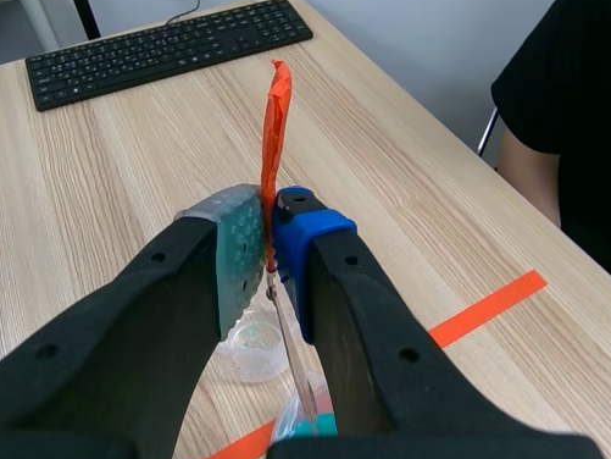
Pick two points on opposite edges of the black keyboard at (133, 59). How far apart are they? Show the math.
Physical span ≈ 41.6 cm
Opposite edges: (31, 85), (300, 18)
Span in the image = √((300 - 31)² + (85 - 18)²) = 277 px
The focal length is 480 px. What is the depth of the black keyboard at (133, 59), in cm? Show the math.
Distance = focal length · physical span / span in the image = 480 · 41.6 / 277 = 72.1 cm
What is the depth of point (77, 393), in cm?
6.1
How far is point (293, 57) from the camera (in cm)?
73.6
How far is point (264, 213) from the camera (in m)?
0.129
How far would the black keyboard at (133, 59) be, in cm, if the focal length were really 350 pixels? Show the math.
Distance = focal length · physical span / span in the image = 350 · 41.6 / 277 = 52.6 cm
